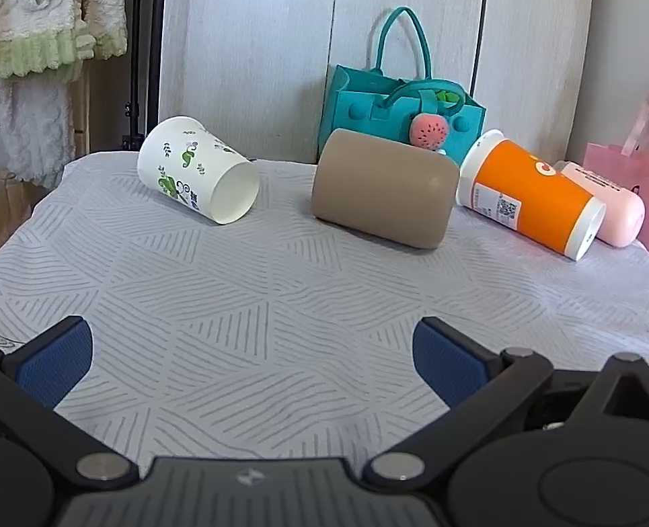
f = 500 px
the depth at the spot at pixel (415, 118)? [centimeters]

84.9 cm.

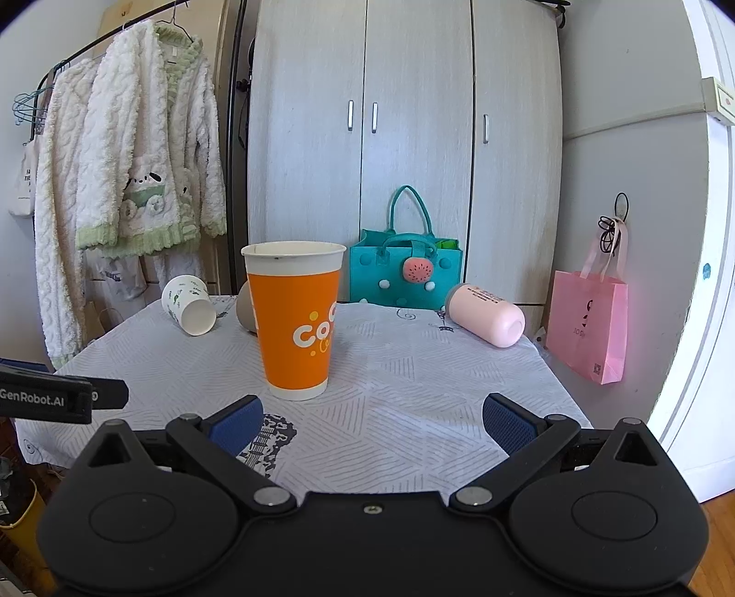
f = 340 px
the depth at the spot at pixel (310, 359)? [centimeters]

29.4 cm.

